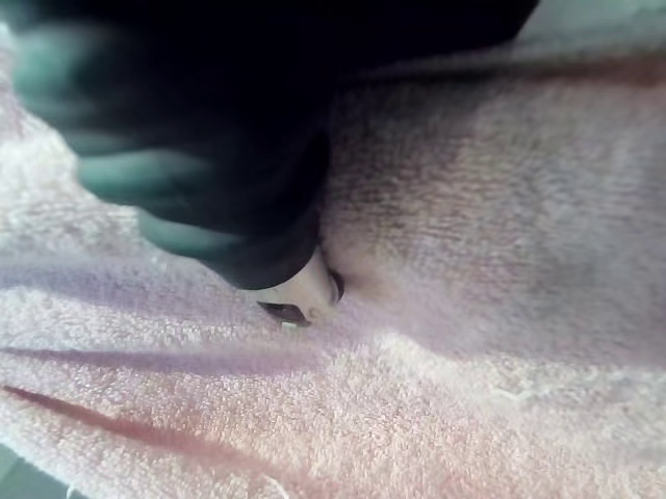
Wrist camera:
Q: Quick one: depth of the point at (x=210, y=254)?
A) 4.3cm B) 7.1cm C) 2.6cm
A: B)
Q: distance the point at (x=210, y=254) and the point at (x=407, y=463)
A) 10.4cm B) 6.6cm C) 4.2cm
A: A)
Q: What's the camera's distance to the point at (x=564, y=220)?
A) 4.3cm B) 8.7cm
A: B)
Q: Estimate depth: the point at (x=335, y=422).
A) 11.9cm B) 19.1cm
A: A)
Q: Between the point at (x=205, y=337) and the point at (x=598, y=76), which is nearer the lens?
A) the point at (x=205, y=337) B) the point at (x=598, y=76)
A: B)
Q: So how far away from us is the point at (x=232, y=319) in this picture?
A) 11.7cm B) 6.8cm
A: A)
